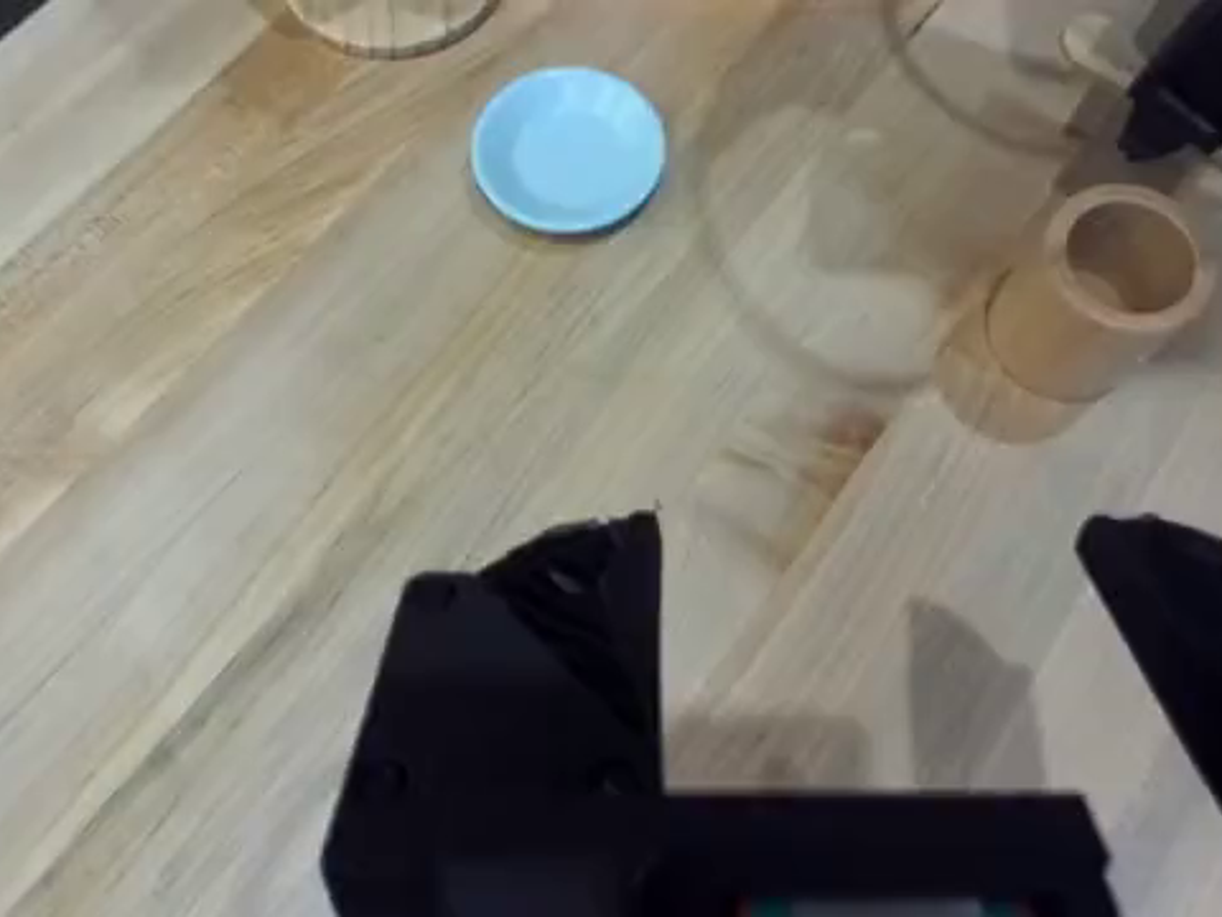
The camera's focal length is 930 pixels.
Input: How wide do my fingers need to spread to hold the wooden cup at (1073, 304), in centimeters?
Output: about 5.4 cm
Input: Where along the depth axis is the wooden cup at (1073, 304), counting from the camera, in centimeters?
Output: about 30.9 cm
